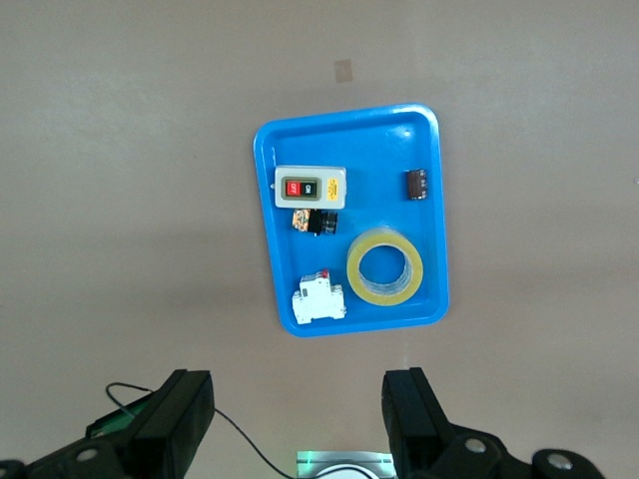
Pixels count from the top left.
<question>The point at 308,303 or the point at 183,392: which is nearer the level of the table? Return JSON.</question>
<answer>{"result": "point at 308,303"}</answer>
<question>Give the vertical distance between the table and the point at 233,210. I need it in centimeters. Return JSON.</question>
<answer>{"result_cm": 0}</answer>
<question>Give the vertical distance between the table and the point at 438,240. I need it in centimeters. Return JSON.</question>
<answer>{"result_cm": 3}</answer>
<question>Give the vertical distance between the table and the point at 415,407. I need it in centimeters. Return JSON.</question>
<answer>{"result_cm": 46}</answer>
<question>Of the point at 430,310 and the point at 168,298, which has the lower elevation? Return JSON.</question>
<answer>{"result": "point at 168,298"}</answer>
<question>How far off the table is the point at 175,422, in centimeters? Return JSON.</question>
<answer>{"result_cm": 47}</answer>
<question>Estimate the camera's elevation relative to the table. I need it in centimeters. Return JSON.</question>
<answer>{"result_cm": 59}</answer>
